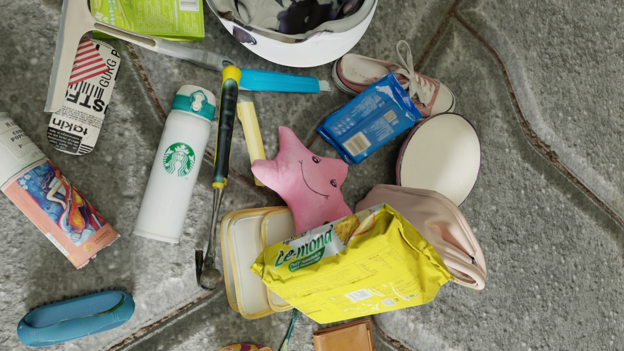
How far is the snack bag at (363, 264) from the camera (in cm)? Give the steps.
Edges: (251, 268), (451, 278)
Actual size across the line of sight ≈ 27.6 cm
Apparent size = sqrt((451 - 251)^2 + (278 - 268)^2) = 200 px
Focal length ≈ 450 px
Depth = focal length * actual size / apparent size = 450 * 27.6 / 200 = 62.1 cm
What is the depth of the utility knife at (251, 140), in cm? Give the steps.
Edges: (241, 95), (264, 186)
Actual size across the line of sight ≈ 15.0 cm
Apparent size = sqrt((264 - 241)^2 + (186 - 95)^2) = 94 px
Depth = focal length * actual size / apparent size = 450 * 15.0 / 94 = 71.8 cm
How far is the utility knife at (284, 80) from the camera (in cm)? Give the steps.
Edges: (239, 80), (330, 88)
Actual size across the line of sight ≈ 15.0 cm
Apparent size = sqrt((330 - 239)^2 + (88 - 80)^2) = 91 px
Depth = focal length * actual size / apparent size = 450 * 15.0 / 91 = 74.2 cm
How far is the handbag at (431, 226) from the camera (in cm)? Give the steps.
Edges: (360, 201), (484, 287)
Actual size across the line of sight ≈ 24.8 cm
Apparent size = sqrt((484 - 360)^2 + (287 - 201)^2) = 151 px
Depth = focal length * actual size / apparent size = 450 * 24.8 / 151 = 73.9 cm
